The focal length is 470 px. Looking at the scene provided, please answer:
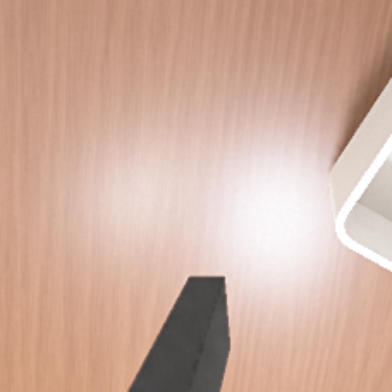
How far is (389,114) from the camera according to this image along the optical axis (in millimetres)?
205

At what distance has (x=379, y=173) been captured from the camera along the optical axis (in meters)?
0.25

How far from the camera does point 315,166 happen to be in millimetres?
262

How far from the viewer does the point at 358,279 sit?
0.932ft
